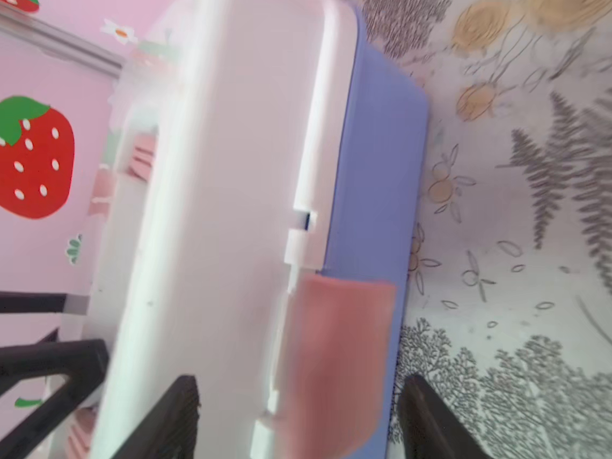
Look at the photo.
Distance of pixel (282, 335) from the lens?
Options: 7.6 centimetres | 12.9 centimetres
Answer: 12.9 centimetres
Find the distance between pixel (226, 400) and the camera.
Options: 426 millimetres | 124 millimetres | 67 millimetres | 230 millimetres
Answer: 124 millimetres
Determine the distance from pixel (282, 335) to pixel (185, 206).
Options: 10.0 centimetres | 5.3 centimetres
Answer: 5.3 centimetres
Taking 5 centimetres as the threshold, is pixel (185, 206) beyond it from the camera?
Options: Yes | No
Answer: Yes
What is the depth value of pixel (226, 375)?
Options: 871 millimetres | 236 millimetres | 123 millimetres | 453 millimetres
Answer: 123 millimetres
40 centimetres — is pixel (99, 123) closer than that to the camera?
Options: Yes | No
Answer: No
